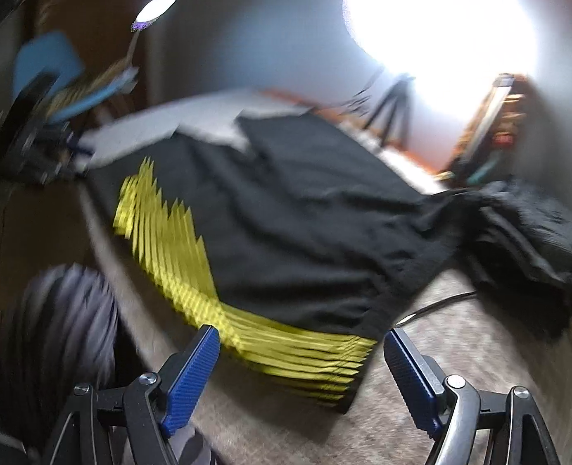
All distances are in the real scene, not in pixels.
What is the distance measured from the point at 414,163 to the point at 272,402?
1.644 ft

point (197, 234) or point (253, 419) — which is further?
point (197, 234)

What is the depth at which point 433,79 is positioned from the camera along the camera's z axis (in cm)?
38.3

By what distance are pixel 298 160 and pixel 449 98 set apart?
346mm

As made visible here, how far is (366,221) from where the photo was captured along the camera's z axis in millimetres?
296

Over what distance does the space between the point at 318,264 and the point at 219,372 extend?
0.450 feet

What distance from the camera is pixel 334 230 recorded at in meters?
0.277

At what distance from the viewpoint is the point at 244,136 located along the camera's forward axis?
1.369 feet

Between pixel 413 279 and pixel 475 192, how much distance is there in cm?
17.1

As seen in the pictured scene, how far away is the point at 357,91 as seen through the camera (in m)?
0.531

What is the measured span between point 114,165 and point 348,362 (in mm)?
392

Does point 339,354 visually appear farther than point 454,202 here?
No

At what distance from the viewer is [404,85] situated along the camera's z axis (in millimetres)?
411

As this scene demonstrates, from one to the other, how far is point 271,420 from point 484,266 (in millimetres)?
308

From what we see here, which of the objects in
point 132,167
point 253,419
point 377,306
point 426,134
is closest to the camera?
point 253,419

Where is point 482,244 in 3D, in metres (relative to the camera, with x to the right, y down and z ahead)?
(0.251, 0.008, 0.255)

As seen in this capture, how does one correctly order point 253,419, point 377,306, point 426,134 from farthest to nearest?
point 426,134
point 377,306
point 253,419

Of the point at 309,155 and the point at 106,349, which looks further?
the point at 309,155

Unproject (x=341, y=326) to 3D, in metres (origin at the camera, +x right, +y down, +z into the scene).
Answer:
(0.047, 0.079, 0.202)

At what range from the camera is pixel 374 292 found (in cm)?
23.0

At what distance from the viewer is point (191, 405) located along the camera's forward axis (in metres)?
0.071

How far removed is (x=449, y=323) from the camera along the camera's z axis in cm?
21.9

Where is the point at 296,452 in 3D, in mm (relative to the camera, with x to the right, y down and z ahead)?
(5, 156, 132)
